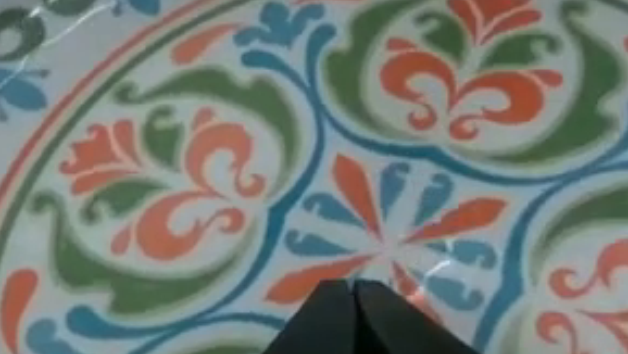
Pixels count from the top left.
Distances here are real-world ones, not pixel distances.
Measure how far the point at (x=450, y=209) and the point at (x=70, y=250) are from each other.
About 6.8 cm.
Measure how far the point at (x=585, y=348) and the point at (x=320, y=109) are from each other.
About 6.3 cm.
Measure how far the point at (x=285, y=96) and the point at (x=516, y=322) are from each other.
About 6.0 cm.
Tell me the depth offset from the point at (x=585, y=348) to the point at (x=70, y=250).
About 2.0 cm.
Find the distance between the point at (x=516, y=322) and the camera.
About 10.9 cm.
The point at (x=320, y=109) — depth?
About 13.6 cm.
